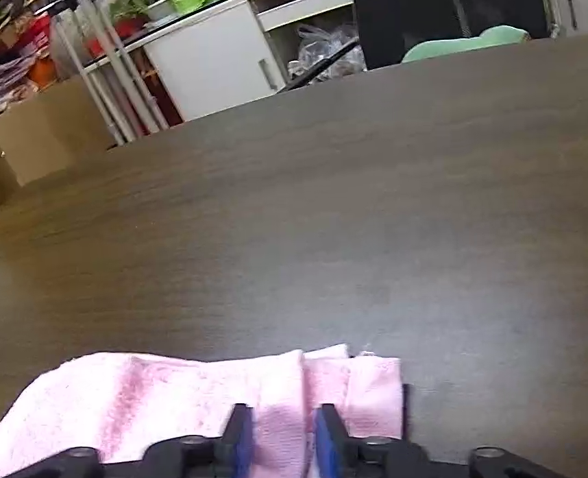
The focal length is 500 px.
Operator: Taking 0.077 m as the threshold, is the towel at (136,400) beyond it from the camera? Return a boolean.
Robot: true
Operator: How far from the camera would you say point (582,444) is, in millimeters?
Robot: 129
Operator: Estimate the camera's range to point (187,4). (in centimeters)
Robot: 151.1
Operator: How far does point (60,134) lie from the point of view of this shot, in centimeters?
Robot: 164.5
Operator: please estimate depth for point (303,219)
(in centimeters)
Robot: 29.9
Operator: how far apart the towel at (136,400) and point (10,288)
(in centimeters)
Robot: 29.3
